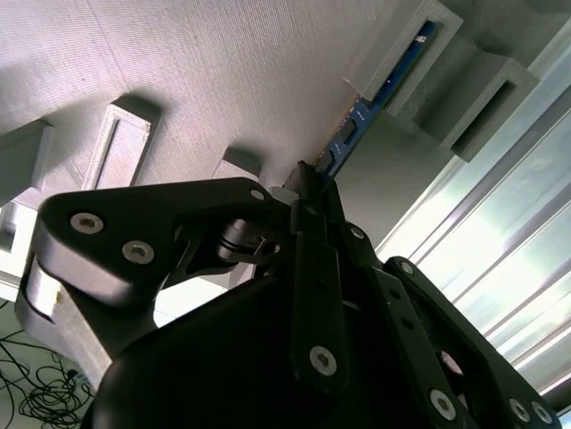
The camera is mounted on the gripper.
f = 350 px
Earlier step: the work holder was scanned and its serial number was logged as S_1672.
Q1. The grey holder plate at (224, 72) — depth? Round it. Write numbers in words.
A1. five inches

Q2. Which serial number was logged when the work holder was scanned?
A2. The logged serial number was S_1672.

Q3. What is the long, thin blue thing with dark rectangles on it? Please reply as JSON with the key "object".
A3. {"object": "blue circuit board stick, like a computer memory module"}

Q4. how far is the spot at (356, 111) from the grey holder plate at (224, 72) in real life
Round it. Write numbers in words.
A4. two inches

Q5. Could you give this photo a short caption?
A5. Robot gripper at work among grey slotted holders

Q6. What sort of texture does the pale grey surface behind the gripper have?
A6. Fine, ribbed lines

Q7. Which one is farther, camera-wise: the spot at (500, 367) or the spot at (356, 111)?
A7. the spot at (356, 111)

Q8. how far away is the spot at (194, 56) from the camera in this shot
Round it. Write numbers in words.
A8. five inches

